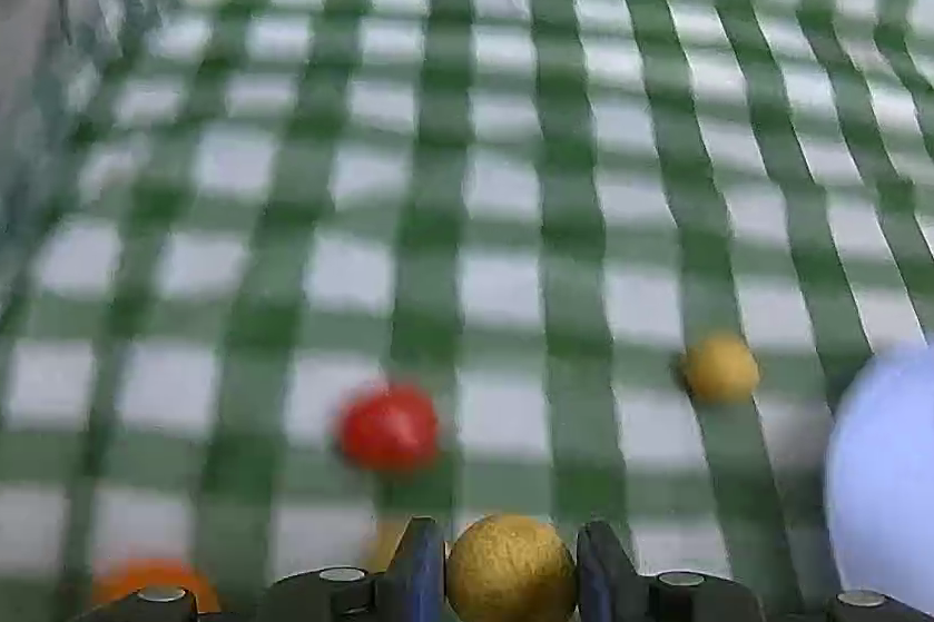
### If you stuck a marker halfway between the yellow-gold round fruit at pixel (512, 575) and the yellow fruit at pixel (720, 367), which side of the marker would the yellow fruit at pixel (720, 367) be on, right or left?
right

### Would nudging the yellow fruit at pixel (720, 367) rightward in the camera's view give it more room from the yellow-gold round fruit at pixel (512, 575)?
yes

### Dragging both straight at the camera, does the yellow fruit at pixel (720, 367) reach it before the yellow-gold round fruit at pixel (512, 575)?
no

